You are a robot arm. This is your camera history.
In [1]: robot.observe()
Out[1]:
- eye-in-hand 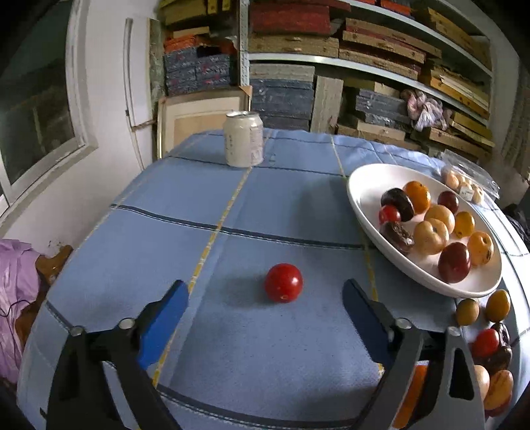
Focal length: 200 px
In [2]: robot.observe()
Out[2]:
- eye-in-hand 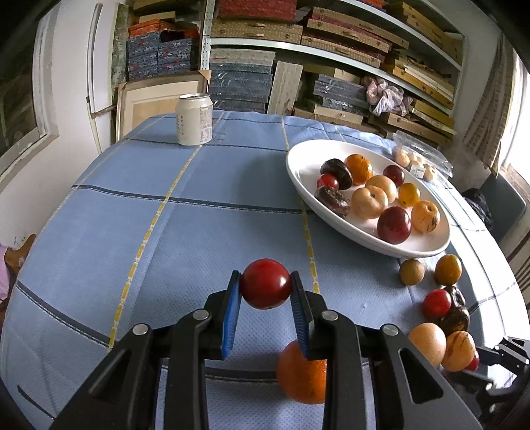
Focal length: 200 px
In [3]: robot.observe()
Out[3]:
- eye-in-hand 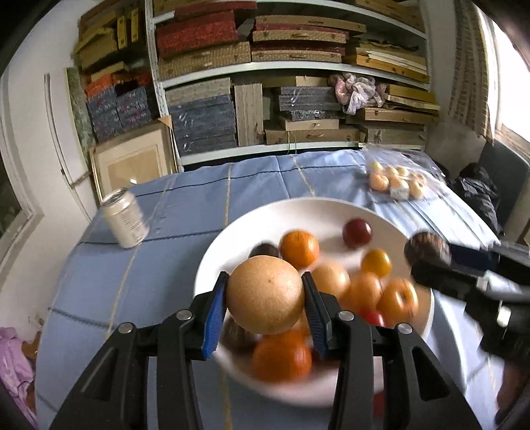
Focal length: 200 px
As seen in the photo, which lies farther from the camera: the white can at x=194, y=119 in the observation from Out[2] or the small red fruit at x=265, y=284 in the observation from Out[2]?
the white can
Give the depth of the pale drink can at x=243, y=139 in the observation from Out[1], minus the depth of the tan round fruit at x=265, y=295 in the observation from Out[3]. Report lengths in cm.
19.7 cm
